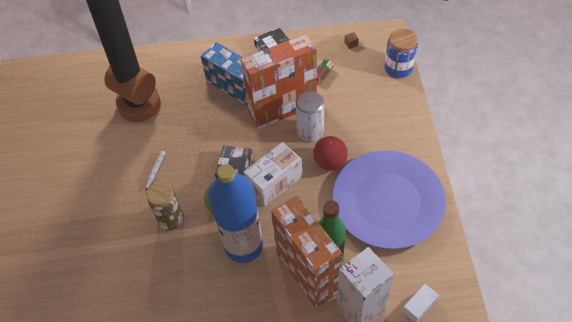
> Looking at this photo, what's the depth of the plate at pixel column 389, row 199? [meters]
1.41
> Figure out whether the box at pixel column 364, row 287 or point column 113, row 29 is nearer the camera.
box at pixel column 364, row 287
> Along the viewing direction, how far away is point column 209, row 55? [meters]
1.55
> What is the depth value of the jar at pixel column 401, row 53? [meters]
1.53
